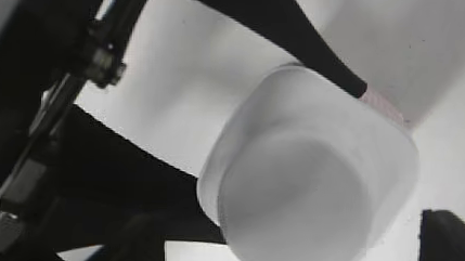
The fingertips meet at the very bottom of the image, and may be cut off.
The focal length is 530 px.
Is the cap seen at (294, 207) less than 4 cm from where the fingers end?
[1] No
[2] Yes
[2]
